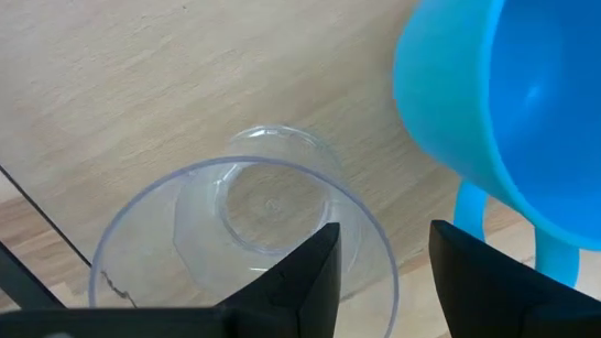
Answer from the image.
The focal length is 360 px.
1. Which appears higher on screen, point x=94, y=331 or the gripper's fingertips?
the gripper's fingertips
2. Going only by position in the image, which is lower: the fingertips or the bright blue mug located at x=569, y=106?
the fingertips
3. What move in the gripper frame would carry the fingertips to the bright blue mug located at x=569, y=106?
right by 0.081 metres, up by 0.032 metres, forward by 0.053 metres
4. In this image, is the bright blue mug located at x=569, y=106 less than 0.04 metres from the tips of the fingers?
nope
